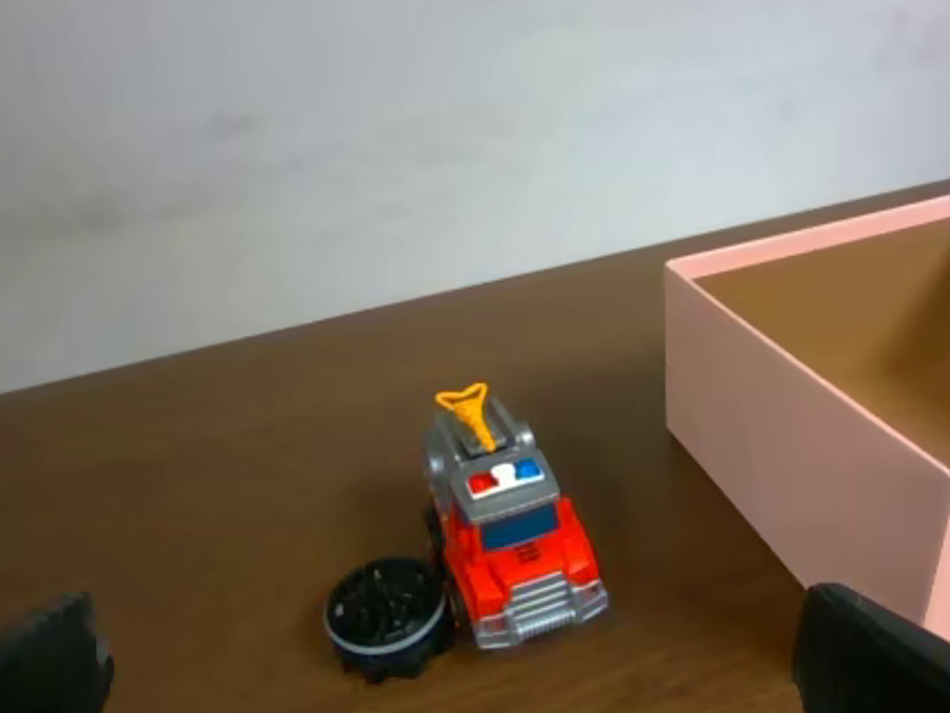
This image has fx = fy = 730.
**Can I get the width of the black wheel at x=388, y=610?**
Around 5.2 cm across.

